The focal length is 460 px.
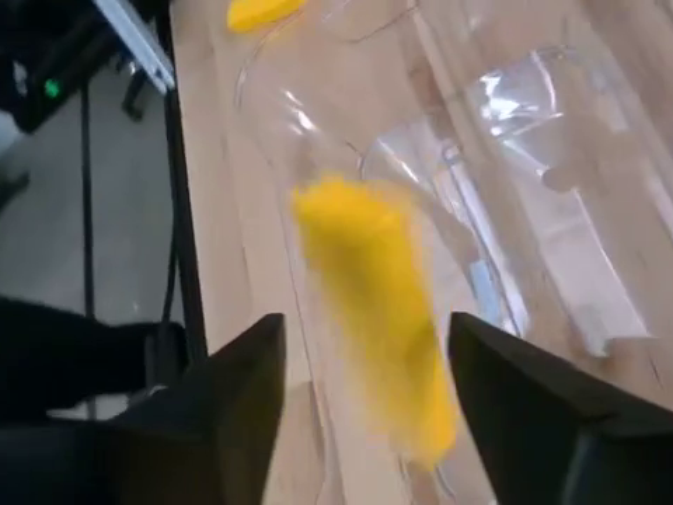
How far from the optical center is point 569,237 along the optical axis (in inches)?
9.08

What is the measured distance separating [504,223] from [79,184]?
2.252 metres

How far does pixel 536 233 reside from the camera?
0.786 ft

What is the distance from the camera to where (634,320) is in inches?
8.23

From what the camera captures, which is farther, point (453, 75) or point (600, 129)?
point (453, 75)

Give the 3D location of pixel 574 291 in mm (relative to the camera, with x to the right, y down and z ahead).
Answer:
(117, 19, 225)

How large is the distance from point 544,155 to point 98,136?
2.242m

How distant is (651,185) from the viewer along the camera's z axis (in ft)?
0.710

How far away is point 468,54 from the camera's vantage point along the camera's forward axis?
28.3cm

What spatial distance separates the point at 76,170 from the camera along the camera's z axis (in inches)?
83.31

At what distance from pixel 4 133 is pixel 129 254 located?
139.4 centimetres

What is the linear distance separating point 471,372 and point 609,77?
8.55 inches

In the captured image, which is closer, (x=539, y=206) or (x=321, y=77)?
(x=539, y=206)

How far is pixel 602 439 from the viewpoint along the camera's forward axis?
5.5 centimetres

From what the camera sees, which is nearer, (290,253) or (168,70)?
(290,253)

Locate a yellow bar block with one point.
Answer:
(380, 321)

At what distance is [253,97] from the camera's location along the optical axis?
0.382 m

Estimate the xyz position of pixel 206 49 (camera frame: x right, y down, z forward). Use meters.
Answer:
(-0.124, -0.194, 0.433)
